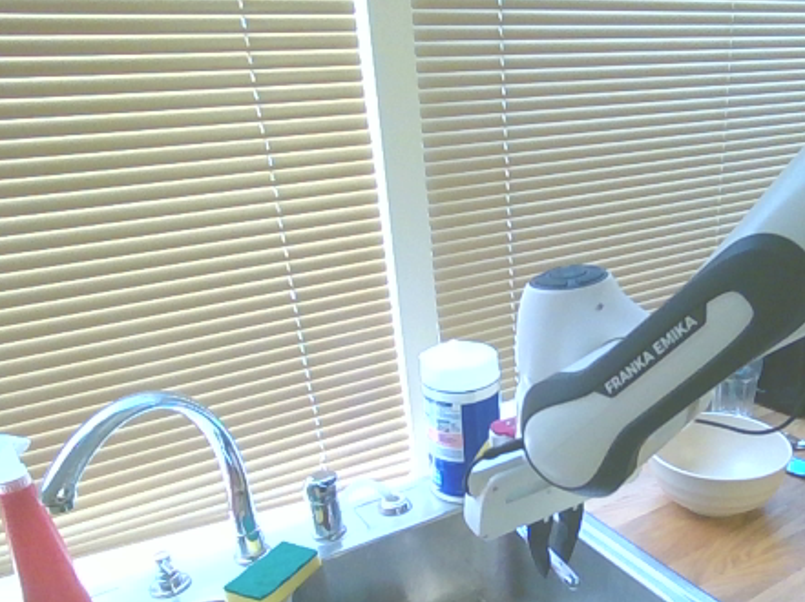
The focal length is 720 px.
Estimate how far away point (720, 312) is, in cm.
43.4
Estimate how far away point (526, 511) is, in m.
0.72
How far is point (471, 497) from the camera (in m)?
0.69
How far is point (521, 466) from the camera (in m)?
0.69
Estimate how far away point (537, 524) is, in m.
0.75
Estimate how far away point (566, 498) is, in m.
0.74
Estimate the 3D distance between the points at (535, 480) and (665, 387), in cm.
26.0
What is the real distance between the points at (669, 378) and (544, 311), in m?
0.17
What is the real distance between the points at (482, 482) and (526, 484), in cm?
4.9
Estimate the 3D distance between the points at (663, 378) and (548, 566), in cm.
37.8
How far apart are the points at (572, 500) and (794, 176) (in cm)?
40.9
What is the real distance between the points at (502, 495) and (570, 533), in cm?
13.0
